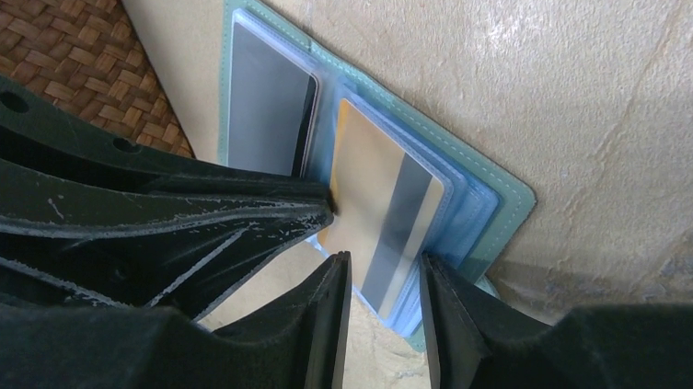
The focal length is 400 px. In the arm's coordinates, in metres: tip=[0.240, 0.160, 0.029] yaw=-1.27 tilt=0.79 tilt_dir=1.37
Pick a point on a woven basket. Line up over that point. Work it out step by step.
Woven basket: pixel (67, 51)
Spot straight below the gripper: (405, 256)
Offset right in the image: about -0.221 m
Offset up in the image: about 0.067 m
Image right, in the arm's axes = (cos(yaw), sin(yaw)) = (cos(-1.27), sin(-1.27)) = (0.296, -0.955)
Image up, in the arm's axes = (-sin(yaw), cos(yaw)) = (0.955, 0.296)
Move = offset right * image right + offset up * image up = -0.221 * (0.296, -0.955) + 0.067 * (0.955, 0.296) = (-0.001, 0.231) m
Target = tip + move = (0.240, 0.160) + (-0.001, 0.231) = (0.239, 0.391) m
Distance to move = sqrt((-0.001)^2 + 0.231^2) = 0.231 m
Lined up before the move (within 0.02 m)? 0.231 >= 0.02, so no
